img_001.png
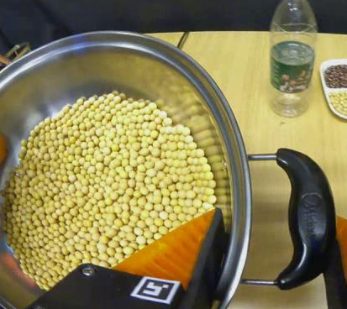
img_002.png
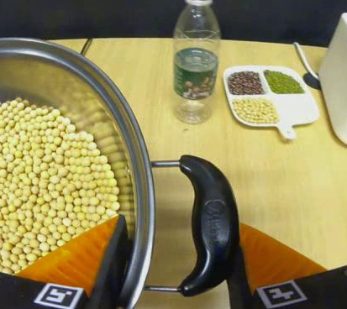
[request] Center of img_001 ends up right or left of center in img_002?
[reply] Left.
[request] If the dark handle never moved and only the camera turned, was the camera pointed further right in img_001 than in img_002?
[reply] No.
